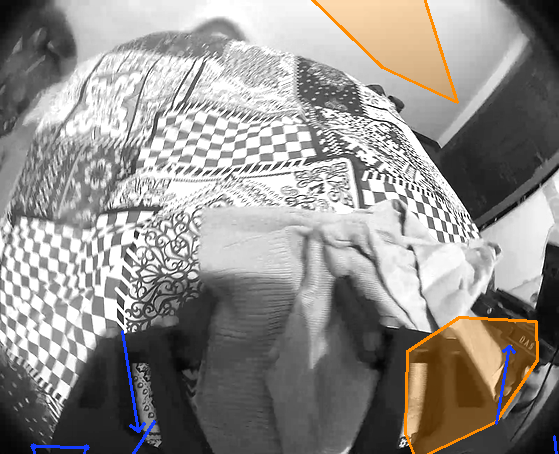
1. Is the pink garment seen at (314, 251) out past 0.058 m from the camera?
Yes
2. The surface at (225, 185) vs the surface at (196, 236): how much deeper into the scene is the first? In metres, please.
0.052
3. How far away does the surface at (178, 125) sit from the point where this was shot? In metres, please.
0.222
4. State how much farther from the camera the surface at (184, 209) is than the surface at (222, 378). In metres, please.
0.073
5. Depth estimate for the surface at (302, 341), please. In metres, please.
0.090
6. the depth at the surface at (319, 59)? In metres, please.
0.950
